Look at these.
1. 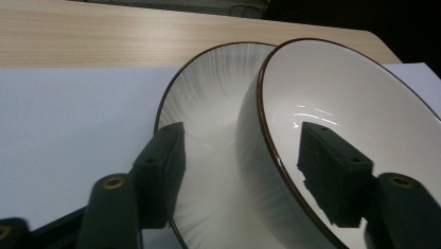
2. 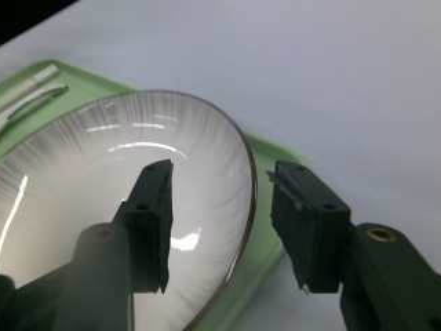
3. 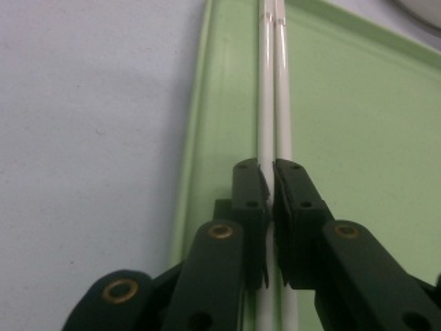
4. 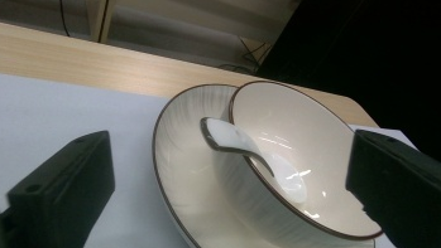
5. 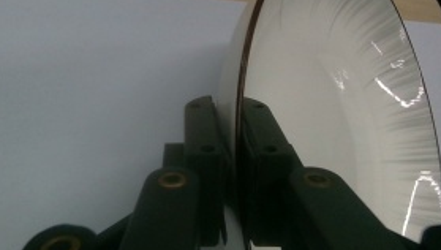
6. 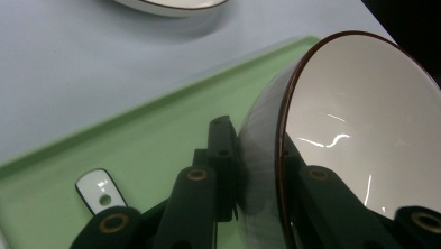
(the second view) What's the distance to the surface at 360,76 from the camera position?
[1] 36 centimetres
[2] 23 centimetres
[2]
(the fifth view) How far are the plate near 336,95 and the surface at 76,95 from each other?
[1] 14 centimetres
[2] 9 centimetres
[1]
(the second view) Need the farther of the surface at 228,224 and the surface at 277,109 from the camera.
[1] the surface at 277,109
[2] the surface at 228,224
[1]
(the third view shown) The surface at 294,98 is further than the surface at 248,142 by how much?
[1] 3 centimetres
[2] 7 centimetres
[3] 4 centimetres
[1]
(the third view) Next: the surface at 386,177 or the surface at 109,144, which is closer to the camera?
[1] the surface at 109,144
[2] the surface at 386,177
[1]
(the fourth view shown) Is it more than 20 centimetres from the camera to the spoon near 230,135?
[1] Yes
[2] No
[2]
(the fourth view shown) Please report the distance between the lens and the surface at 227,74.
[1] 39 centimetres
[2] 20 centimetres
[1]
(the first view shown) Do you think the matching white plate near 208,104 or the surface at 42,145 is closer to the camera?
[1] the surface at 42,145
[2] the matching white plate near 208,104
[1]
